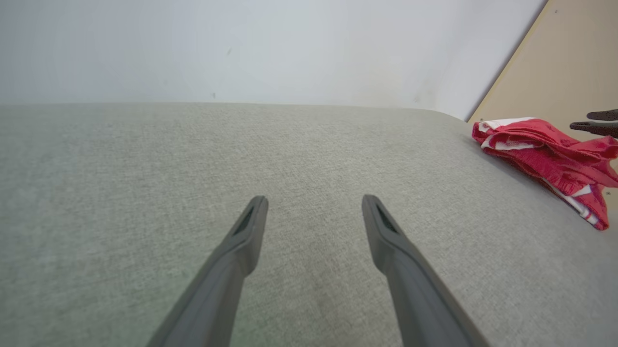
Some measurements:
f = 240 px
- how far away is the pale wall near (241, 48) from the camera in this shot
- Roughly 449 millimetres.
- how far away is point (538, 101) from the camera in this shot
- Roughly 860 millimetres.
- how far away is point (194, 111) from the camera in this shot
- Roughly 218 millimetres.
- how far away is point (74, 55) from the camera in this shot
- Roughly 339 millimetres.
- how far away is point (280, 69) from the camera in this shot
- Roughly 504 millimetres.
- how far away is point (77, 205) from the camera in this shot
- Roughly 108 millimetres.
